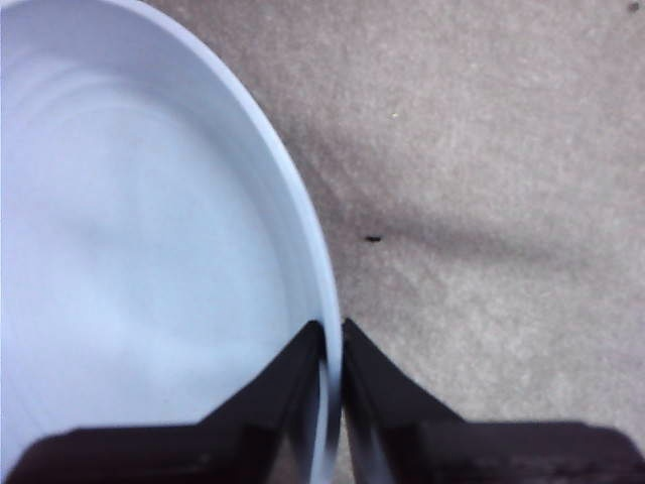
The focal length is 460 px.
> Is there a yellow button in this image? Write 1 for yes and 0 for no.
0
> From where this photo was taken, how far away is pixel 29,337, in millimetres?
172 millimetres
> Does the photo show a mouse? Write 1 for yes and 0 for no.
0
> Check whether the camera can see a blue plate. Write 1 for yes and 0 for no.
1
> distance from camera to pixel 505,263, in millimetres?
153 millimetres
